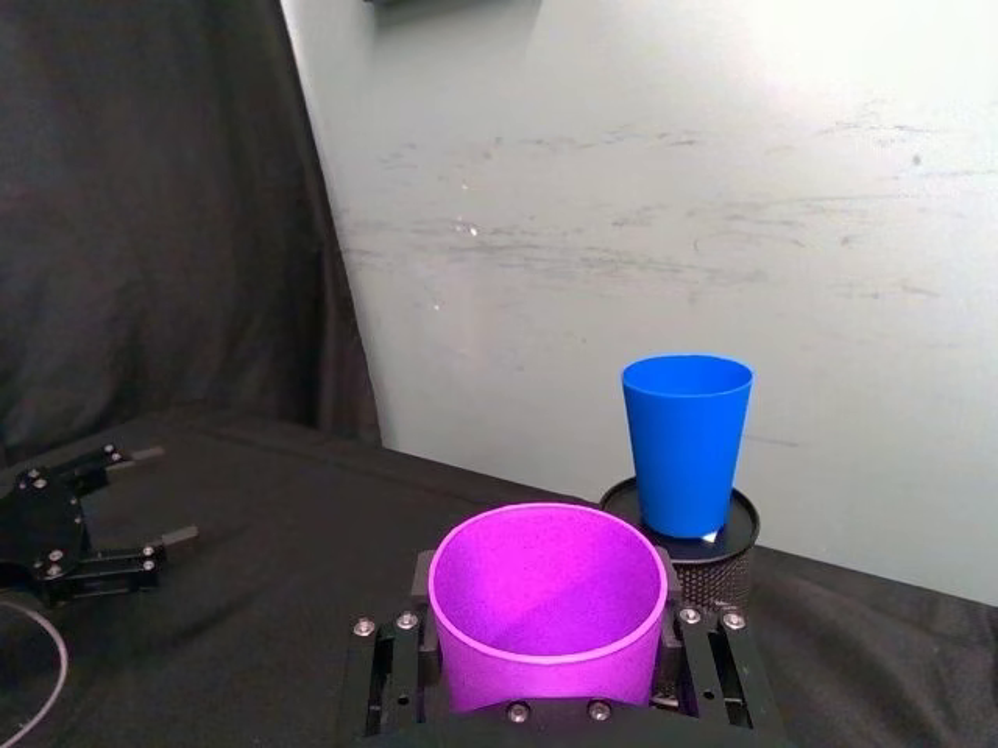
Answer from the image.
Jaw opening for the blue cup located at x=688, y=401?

5.0 centimeters

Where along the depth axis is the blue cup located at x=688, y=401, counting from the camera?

27.9 centimeters

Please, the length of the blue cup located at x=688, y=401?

9.6 centimeters

